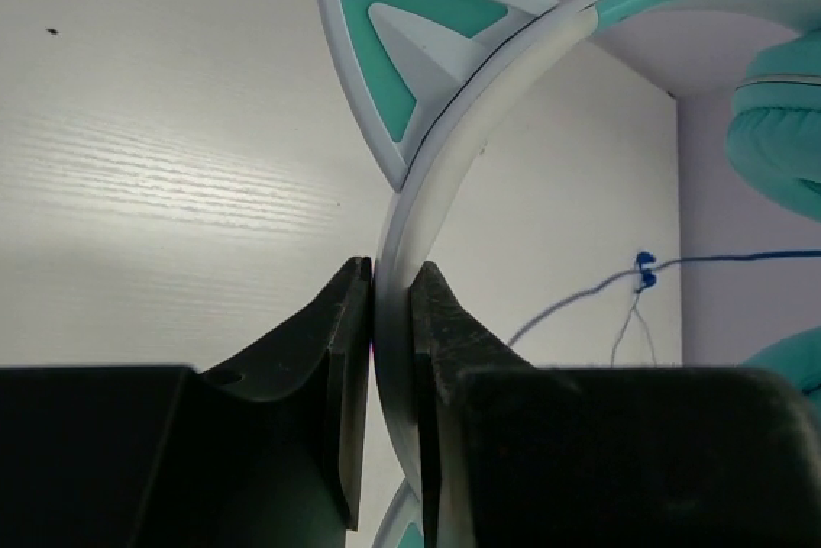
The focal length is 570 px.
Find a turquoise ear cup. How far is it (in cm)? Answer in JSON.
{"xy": [801, 134], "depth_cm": 13.0}
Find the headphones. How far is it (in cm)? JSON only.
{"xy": [436, 44], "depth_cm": 12.0}
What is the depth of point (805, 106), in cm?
13.0
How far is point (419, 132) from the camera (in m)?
0.123
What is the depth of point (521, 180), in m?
0.588
